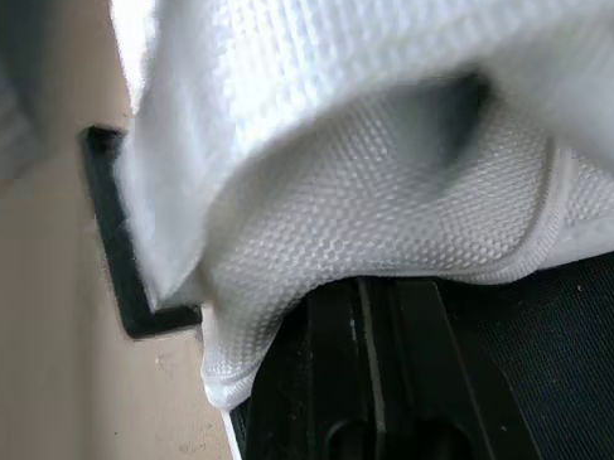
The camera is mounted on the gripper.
Check: the surface at [213, 344] nearer than 1.4in to camera?

no

From where the camera is, is the surface at [111, 377] the more distant one compared to the surface at [445, 156]?

yes

Identify the one closer to the camera: the surface at [486, 192] or the surface at [67, 429]. Answer in a sentence.

The surface at [486, 192] is nearer the lens.

Which is further into the scene, the surface at [5, 131] or the surface at [343, 308]? Answer in a sentence.

It would be the surface at [5, 131].

